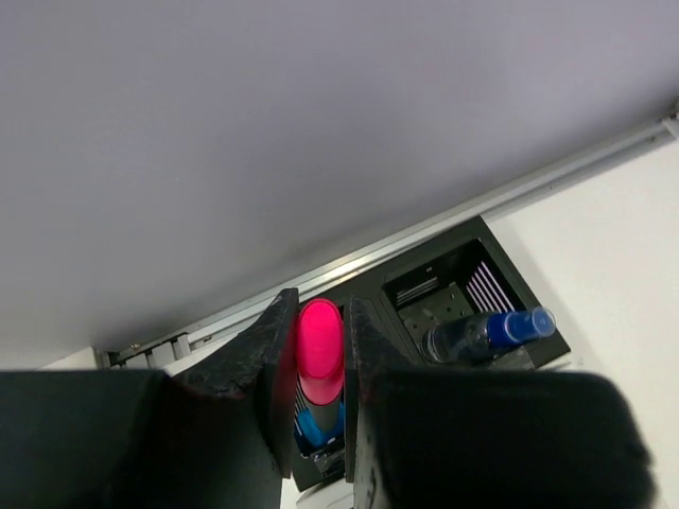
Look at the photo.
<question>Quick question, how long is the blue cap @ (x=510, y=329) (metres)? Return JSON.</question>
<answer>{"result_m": 0.041}</answer>
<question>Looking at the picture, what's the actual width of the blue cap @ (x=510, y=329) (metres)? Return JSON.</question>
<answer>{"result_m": 0.019}</answer>
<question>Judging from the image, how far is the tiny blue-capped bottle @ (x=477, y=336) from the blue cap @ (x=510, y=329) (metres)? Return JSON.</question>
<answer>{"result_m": 0.028}</answer>
